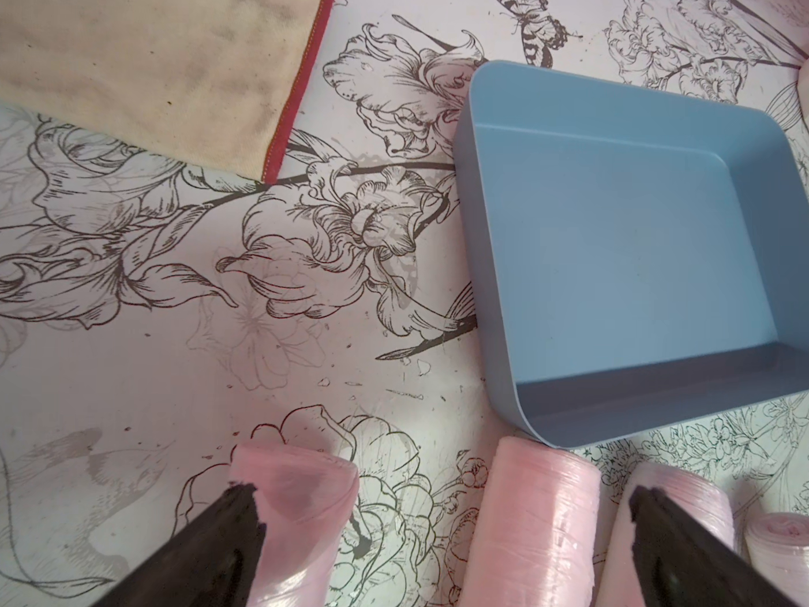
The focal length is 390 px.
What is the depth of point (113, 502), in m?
0.143
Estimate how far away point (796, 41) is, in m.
0.414
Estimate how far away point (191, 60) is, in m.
0.176
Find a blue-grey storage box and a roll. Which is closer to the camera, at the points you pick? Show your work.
Blue-grey storage box: at (660, 307), depth: about 25.7 cm
Roll: at (525, 596), depth: about 14.4 cm
Comparison: 14.4 < 25.7
Answer: roll
